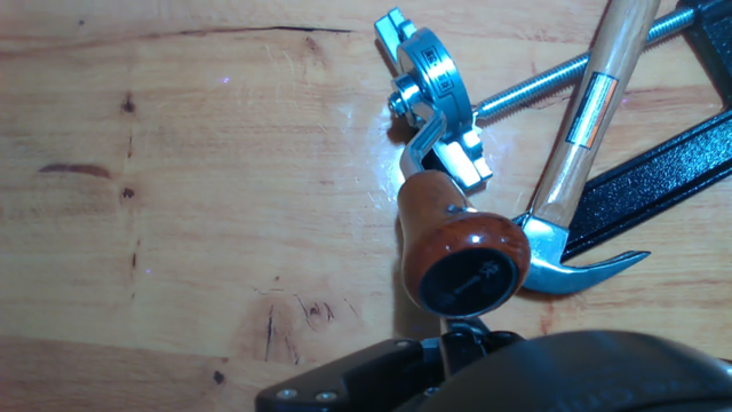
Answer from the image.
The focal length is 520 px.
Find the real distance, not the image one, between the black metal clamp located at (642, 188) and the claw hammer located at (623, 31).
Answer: ~116 millimetres
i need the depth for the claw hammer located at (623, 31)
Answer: ~374 millimetres
